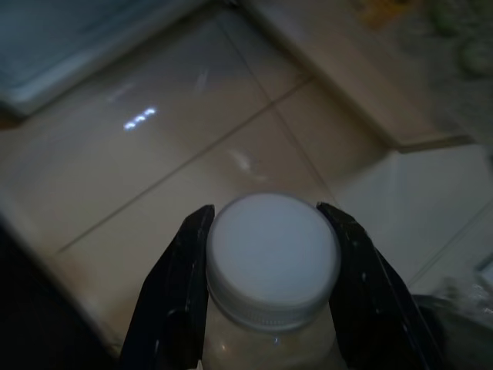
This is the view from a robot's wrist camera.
Q1. I'd like to know the width of the white cap at (x=270, y=246). Measure in centimeters. Return JSON.
A1. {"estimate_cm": 3.3}

Q2. what depth is the white cap at (x=270, y=246) at
Measure in centimeters. Return JSON.
A2. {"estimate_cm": 7.9}

